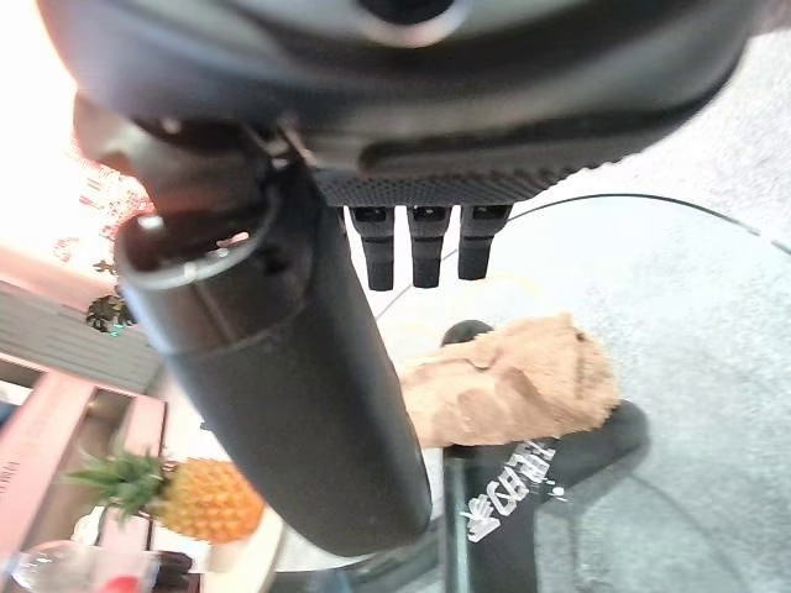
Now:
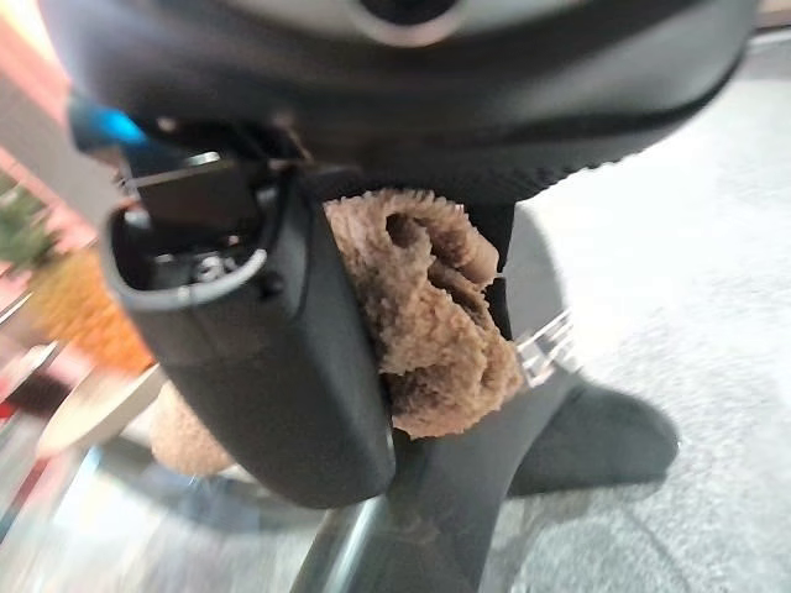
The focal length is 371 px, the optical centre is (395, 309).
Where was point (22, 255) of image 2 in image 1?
[145, 496]
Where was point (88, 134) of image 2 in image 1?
on the gripper
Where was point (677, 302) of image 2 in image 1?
[608, 292]
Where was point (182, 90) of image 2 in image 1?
on the gripper
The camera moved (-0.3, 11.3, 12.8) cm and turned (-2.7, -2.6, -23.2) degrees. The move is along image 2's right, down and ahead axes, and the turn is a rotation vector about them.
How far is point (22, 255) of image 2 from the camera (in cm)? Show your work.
Same point in image 1: (145, 496)
Lens distortion: small
Corrected for the turn = (145, 496) rotated by (2.7, 2.6, 23.2) degrees = (125, 366)
Shift in y = 366 − 255 = 111 px
Pixels from centre = 366 − 309 = 57 px
Depth = (focal length × move down − pixels from centre × move ahead) / shift = (371 × 11.3 − 57 × 12.8) / 111 = (4192.3 − 729.6) / 111 = 3462.7 / 111 = 31.2 cm
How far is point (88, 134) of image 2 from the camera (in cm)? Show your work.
Same point in image 1: it moves with the camera, so can't triangulate
Depth by eye ≈ 4.9 cm
